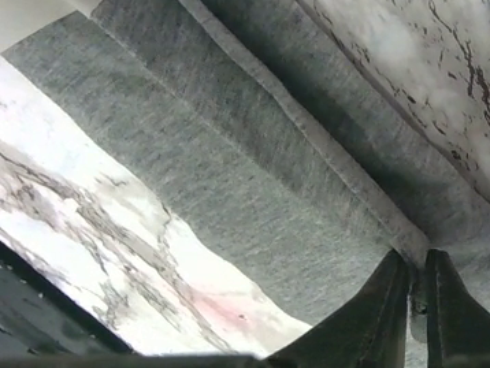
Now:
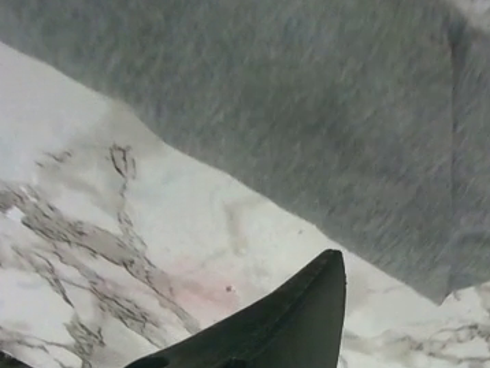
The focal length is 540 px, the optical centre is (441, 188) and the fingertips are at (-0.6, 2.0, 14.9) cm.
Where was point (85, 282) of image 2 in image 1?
[121, 265]
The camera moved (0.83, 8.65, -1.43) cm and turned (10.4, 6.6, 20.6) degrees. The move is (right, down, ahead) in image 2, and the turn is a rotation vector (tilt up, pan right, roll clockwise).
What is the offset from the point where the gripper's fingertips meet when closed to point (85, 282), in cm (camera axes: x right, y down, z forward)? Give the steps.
In image 1: (121, 265)
Lens distortion: small
With the camera's turn undone = (121, 265) rotated by (-10.4, -6.6, -20.6) degrees = (81, 516)
Parallax in y = 516 − 282 = 234 px
Pixels from centre = 516 − 188 = 328 px
Depth = (focal length × move down − pixels from centre × move ahead) / parallax = (540 × 8.65 − 328 × (-1.43)) / 234 = (4671 − (-469.04)) / 234 = 5140.04 / 234 = 22.0 cm
Right of the camera ≈ -14.7 cm
Down from the camera ≈ 3.9 cm
Offset = (right, down, depth) − fingertips = (-14.7, 3.9, 22.0) − (-0.6, 2.0, 14.9) = (-14.1, 1.9, 7.1) cm
Between the fingers? no
